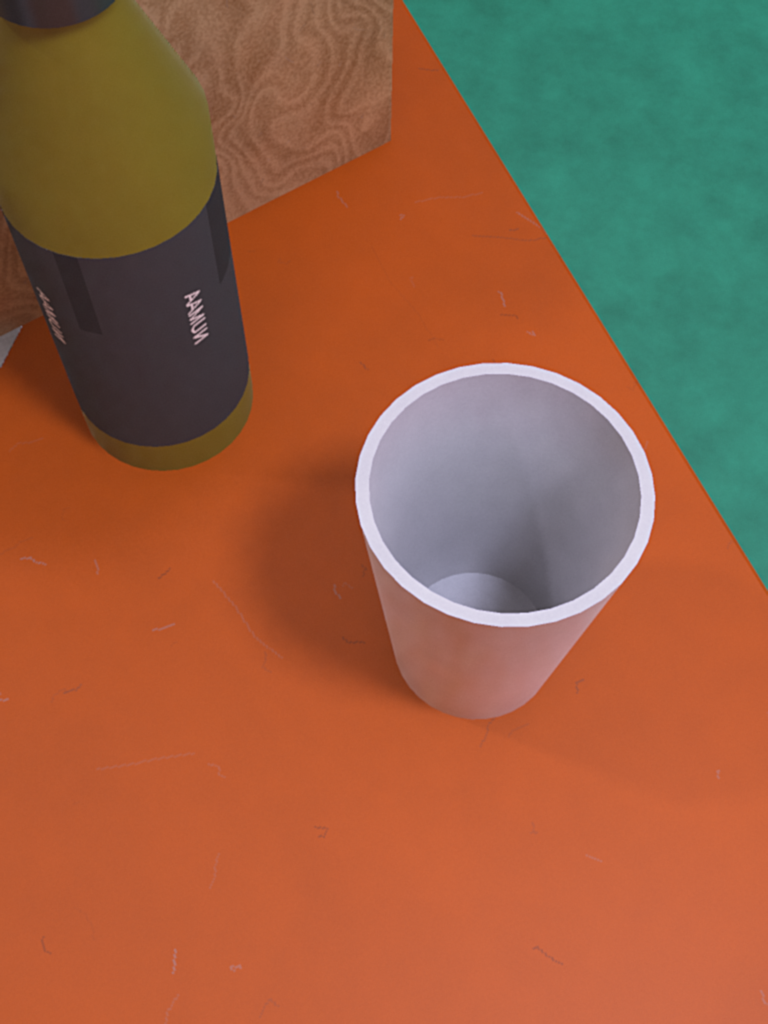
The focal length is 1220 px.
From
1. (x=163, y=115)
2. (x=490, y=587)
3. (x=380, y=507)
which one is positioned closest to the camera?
(x=163, y=115)

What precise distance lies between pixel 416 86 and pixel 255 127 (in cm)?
8.7

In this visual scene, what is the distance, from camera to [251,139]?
40.1 cm

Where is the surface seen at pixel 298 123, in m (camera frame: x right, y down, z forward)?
(-0.029, -0.130, 0.408)

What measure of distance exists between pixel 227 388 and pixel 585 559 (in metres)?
0.12

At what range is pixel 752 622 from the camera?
1.180ft

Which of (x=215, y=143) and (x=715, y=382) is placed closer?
(x=215, y=143)

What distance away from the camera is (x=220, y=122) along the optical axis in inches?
15.22

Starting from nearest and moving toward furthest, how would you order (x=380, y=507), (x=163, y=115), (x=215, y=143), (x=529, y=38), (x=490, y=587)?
1. (x=163, y=115)
2. (x=380, y=507)
3. (x=490, y=587)
4. (x=215, y=143)
5. (x=529, y=38)

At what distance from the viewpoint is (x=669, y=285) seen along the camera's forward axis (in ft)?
4.84

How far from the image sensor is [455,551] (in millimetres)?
350

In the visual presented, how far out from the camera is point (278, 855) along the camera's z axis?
1.075 feet

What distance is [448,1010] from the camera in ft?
1.02

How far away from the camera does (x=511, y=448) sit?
1.015 feet

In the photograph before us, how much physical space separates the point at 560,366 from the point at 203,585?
13.6 cm

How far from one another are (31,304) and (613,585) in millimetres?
231

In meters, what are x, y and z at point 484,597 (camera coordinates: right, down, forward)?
(0.029, 0.025, 0.358)

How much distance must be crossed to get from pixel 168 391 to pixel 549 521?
0.11 meters

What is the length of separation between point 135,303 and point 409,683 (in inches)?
5.04

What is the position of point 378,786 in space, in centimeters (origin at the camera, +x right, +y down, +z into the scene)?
(-0.2, 7.5, 33.6)

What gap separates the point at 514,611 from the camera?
0.36m
